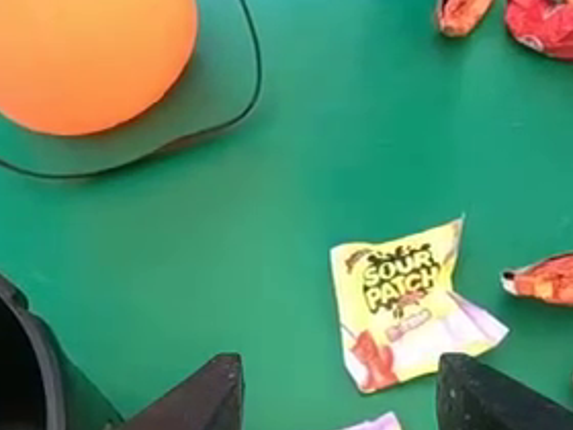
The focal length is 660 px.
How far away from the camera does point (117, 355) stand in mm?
343

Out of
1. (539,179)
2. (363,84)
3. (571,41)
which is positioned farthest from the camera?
(363,84)

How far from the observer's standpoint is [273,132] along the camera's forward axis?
41.1cm

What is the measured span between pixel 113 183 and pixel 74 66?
0.074m

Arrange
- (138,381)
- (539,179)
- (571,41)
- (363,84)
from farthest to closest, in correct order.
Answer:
(363,84), (571,41), (539,179), (138,381)

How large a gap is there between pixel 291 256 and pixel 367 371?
8.0cm

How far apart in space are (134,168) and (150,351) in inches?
5.03

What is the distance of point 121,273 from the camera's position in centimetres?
37.3

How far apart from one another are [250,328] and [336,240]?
6.7 centimetres

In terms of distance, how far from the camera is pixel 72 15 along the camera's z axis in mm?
349

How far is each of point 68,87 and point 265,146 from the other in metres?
0.119

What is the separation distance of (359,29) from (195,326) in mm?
228

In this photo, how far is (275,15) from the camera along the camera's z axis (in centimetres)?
47.3

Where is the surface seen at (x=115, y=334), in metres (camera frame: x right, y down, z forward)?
(-0.092, 0.064, 0.350)

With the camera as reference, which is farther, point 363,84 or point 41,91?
point 363,84

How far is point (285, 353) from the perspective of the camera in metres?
0.325

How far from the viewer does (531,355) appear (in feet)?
0.990

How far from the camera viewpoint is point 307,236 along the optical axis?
14.28 inches

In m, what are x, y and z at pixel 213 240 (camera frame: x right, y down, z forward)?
(-0.041, 0.015, 0.374)

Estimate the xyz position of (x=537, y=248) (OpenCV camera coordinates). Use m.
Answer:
(0.124, 0.017, 0.333)

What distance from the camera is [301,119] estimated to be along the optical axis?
412mm

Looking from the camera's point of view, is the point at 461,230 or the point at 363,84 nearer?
the point at 461,230

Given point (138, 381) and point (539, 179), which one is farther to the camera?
point (539, 179)
